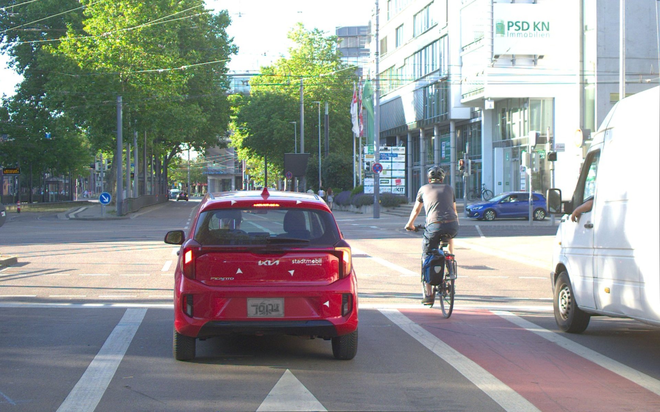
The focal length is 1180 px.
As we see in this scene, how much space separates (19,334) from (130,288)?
17.5ft

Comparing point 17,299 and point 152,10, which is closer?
point 17,299

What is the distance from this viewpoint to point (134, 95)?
67.9 metres

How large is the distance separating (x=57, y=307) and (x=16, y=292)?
7.15 ft

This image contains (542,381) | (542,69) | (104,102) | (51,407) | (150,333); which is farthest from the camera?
(542,69)

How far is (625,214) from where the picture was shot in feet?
36.3

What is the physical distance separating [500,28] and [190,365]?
6361 cm

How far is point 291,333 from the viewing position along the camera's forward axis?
33.6 ft

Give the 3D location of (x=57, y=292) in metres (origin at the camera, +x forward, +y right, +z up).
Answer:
(16.64, -3.82, -1.27)

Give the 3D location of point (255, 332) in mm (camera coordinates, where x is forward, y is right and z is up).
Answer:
(10185, -627, -1122)

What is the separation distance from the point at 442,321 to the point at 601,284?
2.82m

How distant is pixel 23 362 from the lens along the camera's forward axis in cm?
1010

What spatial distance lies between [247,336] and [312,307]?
2.17 feet

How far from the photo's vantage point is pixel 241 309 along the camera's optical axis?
9.85m

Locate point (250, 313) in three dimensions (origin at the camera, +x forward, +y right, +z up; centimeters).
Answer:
(987, -65, -93)

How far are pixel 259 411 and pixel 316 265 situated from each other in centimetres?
212

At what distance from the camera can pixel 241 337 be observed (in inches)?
389

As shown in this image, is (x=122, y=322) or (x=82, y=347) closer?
(x=82, y=347)

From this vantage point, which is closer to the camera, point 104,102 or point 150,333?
point 150,333

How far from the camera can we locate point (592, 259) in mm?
12040

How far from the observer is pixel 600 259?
1176 cm

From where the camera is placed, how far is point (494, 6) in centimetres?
7197

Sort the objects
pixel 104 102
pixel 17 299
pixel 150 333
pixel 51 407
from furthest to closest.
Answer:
pixel 104 102, pixel 17 299, pixel 150 333, pixel 51 407
